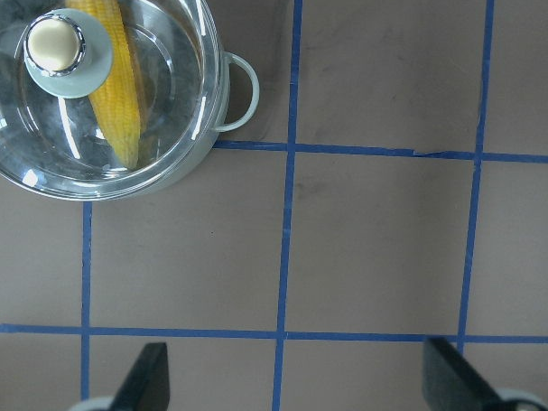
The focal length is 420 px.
Q1. from the fingertips, is the lid at (x=60, y=45) under 10 cm away
Yes or no?
A1. no

